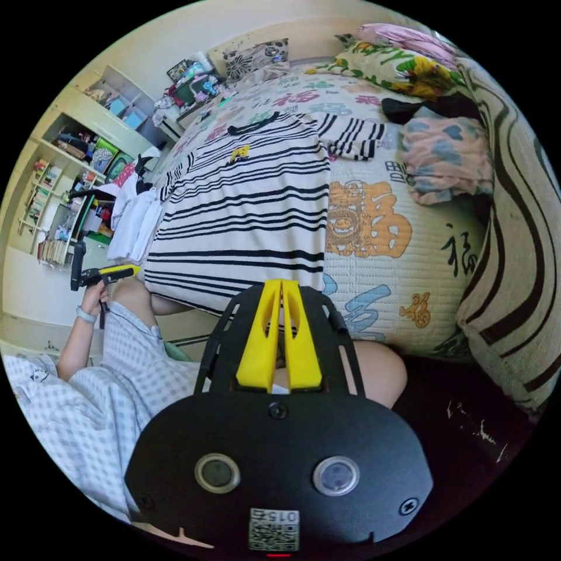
Check which of the point at x=145, y=201 and the point at x=384, y=236 is farther from the camera.
Probably the point at x=145, y=201.

Depth of the point at x=409, y=282 from the viewer? A rough figure will do.
That's 18cm.

I need to know if the point at x=296, y=162 is closer than 56cm to the camera. (yes/no)
yes

Ranking the point at x=255, y=179 and the point at x=413, y=244 by distance from the camera, which comes out farther?
The point at x=255, y=179 is deeper.

What's the depth to the point at x=311, y=379? A rough figure will do.
Somewhere near 6cm.

Could you tell me how far apart the point at x=145, y=201 and the point at x=384, y=236 really are? A rough figure will do.
That's roughly 67cm.

